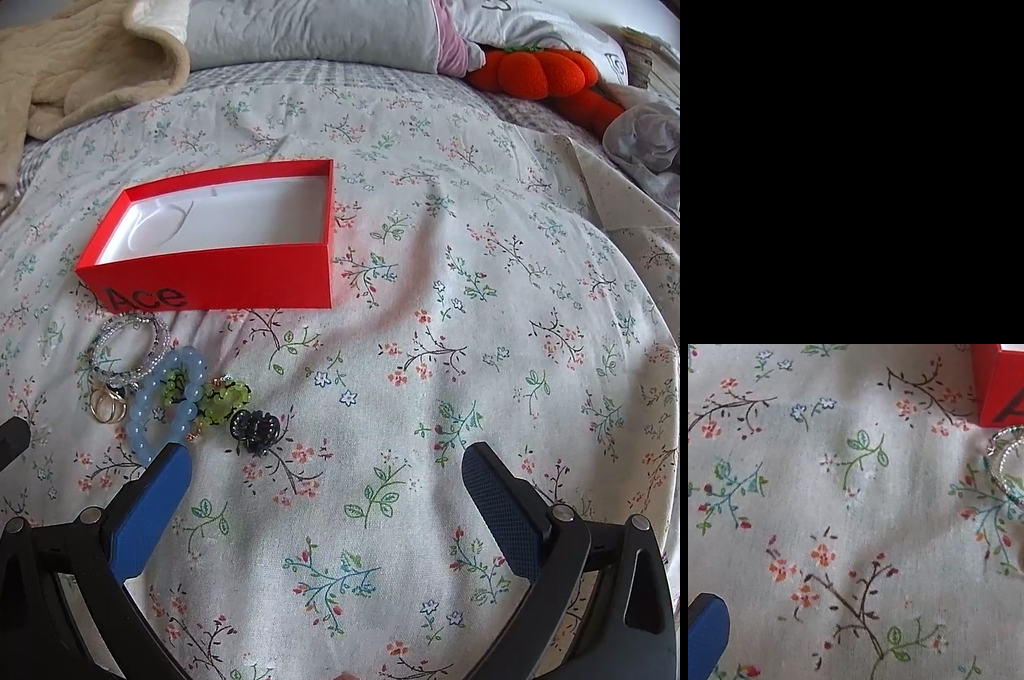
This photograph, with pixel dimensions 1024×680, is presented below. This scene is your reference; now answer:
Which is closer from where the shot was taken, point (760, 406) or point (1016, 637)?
point (1016, 637)

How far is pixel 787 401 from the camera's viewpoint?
0.20 m

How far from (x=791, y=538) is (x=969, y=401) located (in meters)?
0.12

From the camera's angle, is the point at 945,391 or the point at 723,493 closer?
the point at 723,493

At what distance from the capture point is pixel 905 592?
16.5 centimetres

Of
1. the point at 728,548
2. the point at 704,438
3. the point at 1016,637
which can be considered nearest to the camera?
the point at 1016,637

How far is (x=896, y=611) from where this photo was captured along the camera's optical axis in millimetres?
161

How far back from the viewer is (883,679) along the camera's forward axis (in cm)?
14.6

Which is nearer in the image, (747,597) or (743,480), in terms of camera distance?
(747,597)

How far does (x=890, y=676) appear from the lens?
0.480 ft

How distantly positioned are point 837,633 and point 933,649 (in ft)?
0.13

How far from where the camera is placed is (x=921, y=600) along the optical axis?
164mm

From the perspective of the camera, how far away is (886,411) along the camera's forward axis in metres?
0.20

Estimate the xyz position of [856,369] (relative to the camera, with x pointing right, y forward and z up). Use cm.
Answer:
(-0.1, 21.0, 7.9)

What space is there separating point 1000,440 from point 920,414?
1.78 inches

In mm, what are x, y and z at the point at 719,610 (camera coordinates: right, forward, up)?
(-40, 108, -29)

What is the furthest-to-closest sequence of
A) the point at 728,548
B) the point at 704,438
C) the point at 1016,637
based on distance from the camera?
the point at 704,438, the point at 728,548, the point at 1016,637

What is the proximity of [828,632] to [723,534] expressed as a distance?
0.07 meters

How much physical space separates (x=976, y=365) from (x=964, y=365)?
14mm

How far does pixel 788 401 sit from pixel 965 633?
0.14 m

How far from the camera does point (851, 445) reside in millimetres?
190

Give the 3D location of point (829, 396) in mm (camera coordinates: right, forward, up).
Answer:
(-14, 201, 61)

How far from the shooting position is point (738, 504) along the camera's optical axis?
18.0 cm
